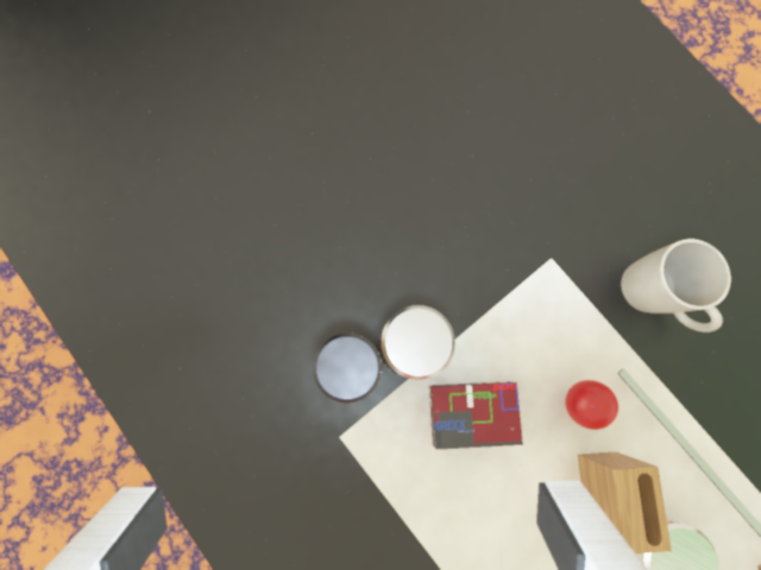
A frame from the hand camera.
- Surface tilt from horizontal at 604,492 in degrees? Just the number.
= 90
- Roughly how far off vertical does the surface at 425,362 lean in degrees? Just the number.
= 90
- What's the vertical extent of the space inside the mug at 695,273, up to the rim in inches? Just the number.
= 3.1
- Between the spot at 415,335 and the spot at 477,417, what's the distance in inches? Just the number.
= 5.7
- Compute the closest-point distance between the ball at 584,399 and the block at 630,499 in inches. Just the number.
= 1.3
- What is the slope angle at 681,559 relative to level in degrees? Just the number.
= 0
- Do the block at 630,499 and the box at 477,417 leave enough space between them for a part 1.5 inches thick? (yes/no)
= Yes
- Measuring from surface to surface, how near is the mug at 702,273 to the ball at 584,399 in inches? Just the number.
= 4.4
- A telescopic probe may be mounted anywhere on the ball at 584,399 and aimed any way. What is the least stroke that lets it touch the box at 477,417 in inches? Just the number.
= 2.2
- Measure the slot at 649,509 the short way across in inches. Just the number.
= 0.6
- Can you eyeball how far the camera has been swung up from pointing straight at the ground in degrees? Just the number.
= 10
